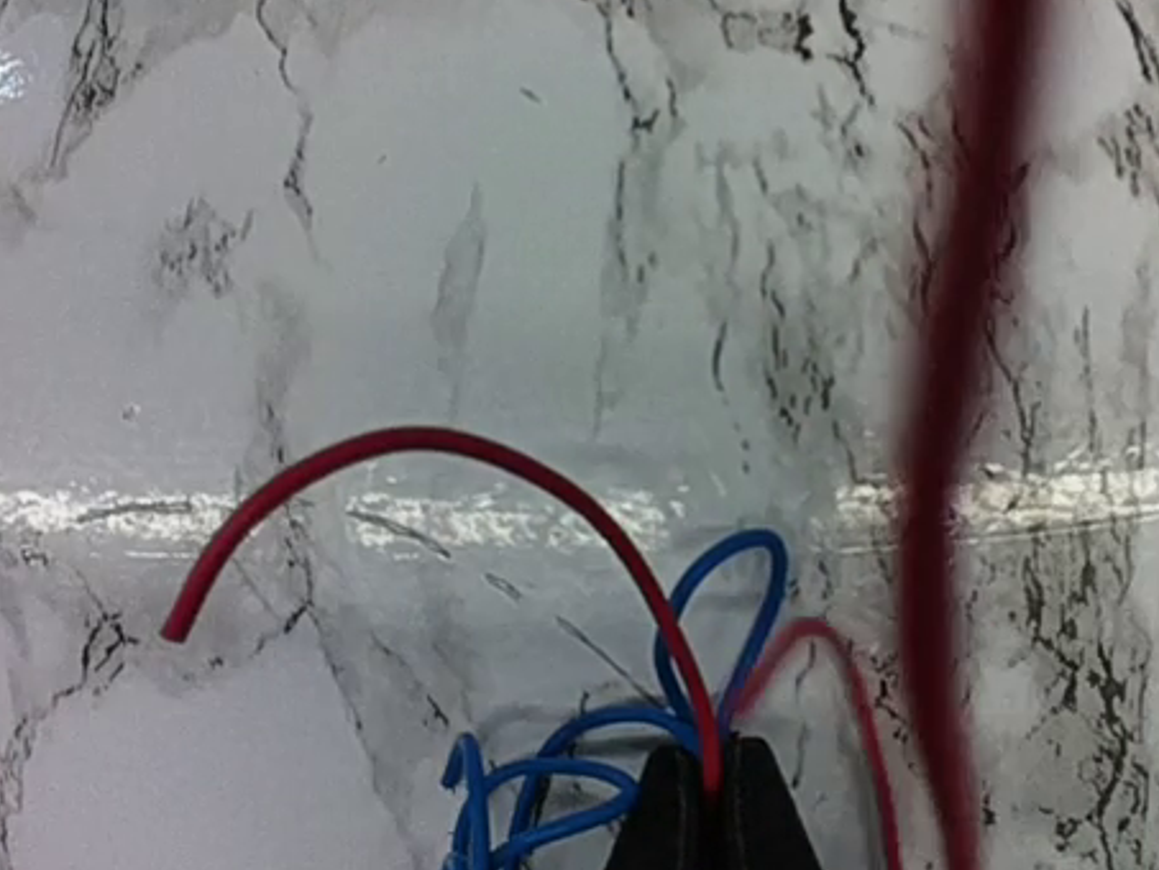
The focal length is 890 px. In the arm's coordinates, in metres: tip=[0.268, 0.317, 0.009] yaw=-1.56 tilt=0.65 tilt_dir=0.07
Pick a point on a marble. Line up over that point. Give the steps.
Marble: at (477, 78)
Where the gripper would land: (713, 775)
Offset right in the image: about -0.031 m
Offset up in the image: about 0.089 m
Image right, in the arm's axes = (cos(yaw), sin(yaw)) = (cos(-1.56), sin(-1.56)) = (0.011, -1.000)
Image up, in the arm's axes = (-sin(yaw), cos(yaw)) = (1.000, 0.011)
Move = offset right * image right + offset up * image up = -0.031 * (0.011, -1.000) + 0.089 * (1.000, 0.011) = (0.089, 0.032) m
Goal = tip + move = (0.268, 0.317) + (0.089, 0.032) = (0.357, 0.349) m
Distance to move = sqrt(0.089^2 + 0.032^2) = 0.095 m
Lined up before the move (within 0.02 m)? 0.095 >= 0.02, so no
